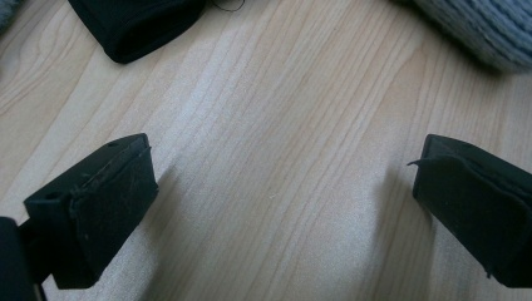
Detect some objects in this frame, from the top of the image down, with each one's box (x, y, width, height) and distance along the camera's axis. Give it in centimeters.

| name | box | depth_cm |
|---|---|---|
| black fabric pouch | [69, 0, 137, 64] | 11.2 |
| gray knitted fabric | [414, 0, 118, 71] | 10.5 |
| black fabric pouch | [413, 135, 119, 152] | 6.9 |

